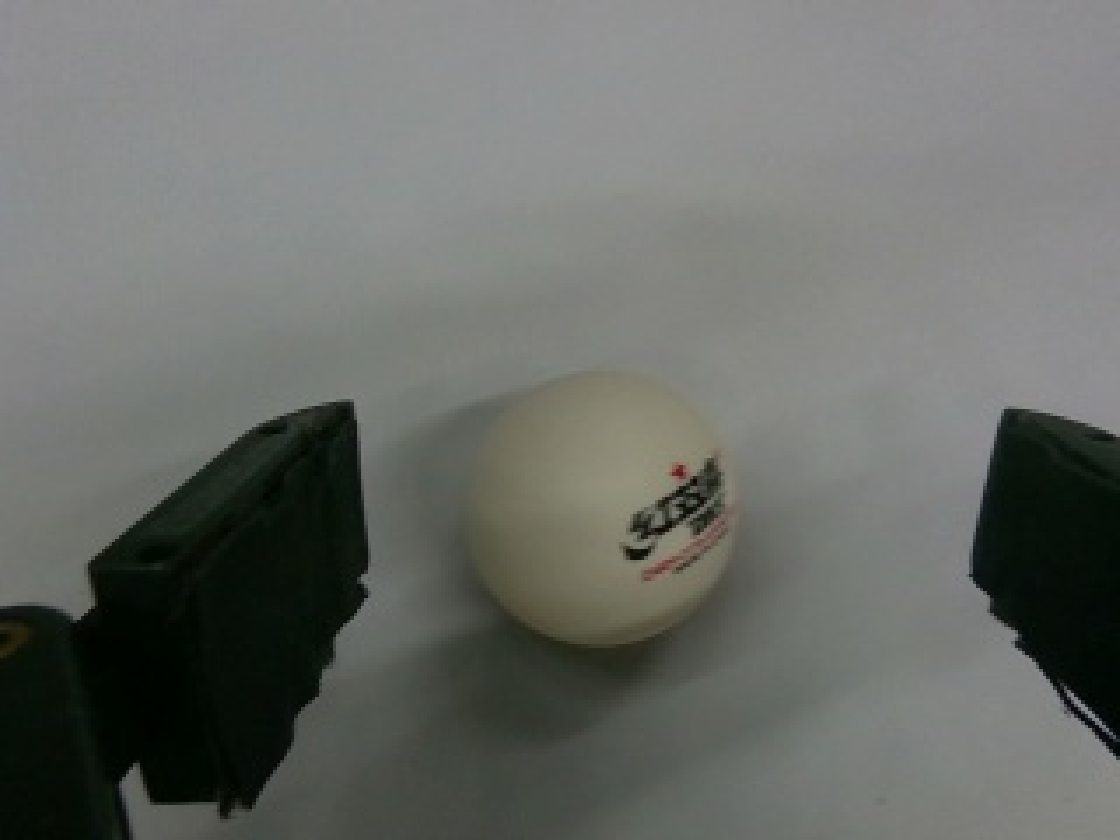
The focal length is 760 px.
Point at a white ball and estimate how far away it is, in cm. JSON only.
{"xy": [603, 481], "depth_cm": 9.5}
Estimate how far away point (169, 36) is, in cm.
15.9
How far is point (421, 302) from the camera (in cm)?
14.3
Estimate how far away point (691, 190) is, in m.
0.161
